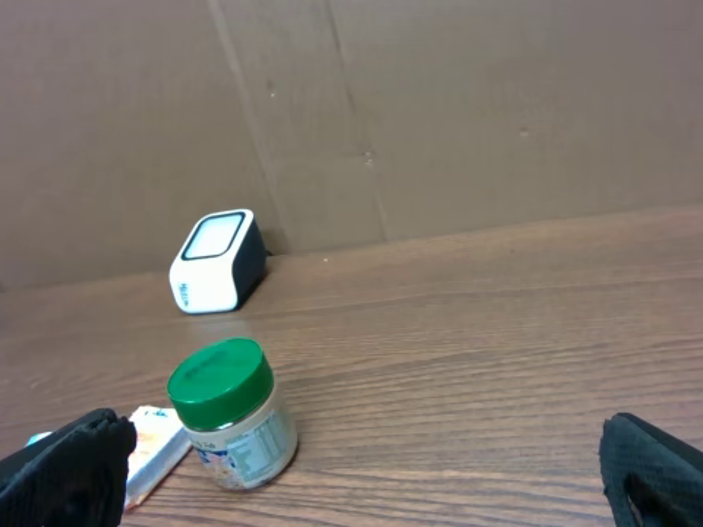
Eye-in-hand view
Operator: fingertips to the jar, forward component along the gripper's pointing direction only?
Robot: approximately 15.8 centimeters
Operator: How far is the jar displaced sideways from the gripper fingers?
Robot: left by 9.3 centimeters
